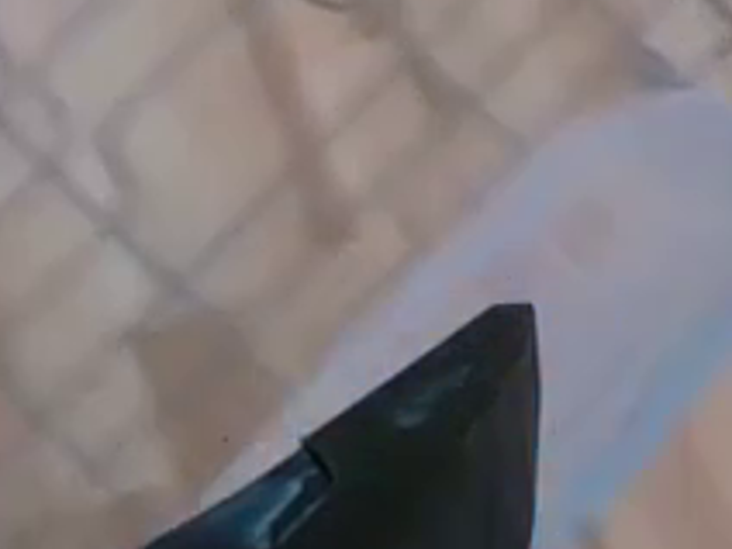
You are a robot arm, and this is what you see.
The distance between the lens and the point at (x=201, y=91) is 16.6 inches.
As the crow flies, the point at (x=201, y=91) to the point at (x=81, y=5) is 2.0 inches.
The depth of the point at (x=492, y=464) is 3.7 inches.
From the viewpoint of this photo, the point at (x=70, y=340) is 16.6 inches away.
Measured from the camera, the point at (x=29, y=381) is 16.6 inches away.
The distance between the lens and the point at (x=219, y=101) is 16.6 inches.
The estimated depth of the point at (x=81, y=5) from the camera is 16.5 inches.
